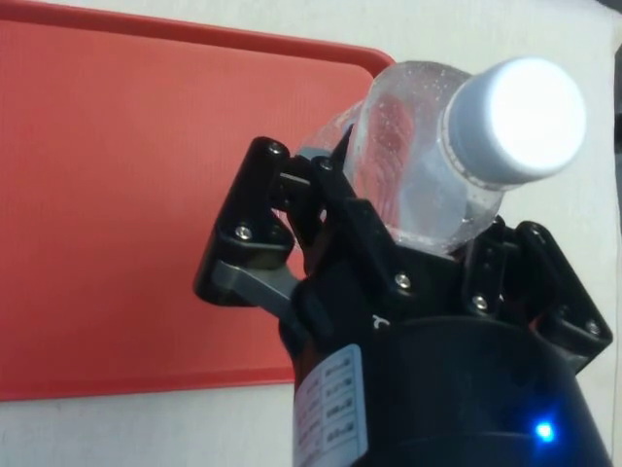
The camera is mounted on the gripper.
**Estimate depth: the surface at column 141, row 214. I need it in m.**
It's about 0.424 m away.

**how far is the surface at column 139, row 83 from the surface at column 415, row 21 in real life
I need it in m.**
The distance is about 0.235 m.

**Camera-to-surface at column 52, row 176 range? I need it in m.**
It's roughly 0.406 m from the lens.

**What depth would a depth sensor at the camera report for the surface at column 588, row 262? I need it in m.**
0.551 m or so.

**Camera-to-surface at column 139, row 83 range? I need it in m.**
It's about 0.426 m away.

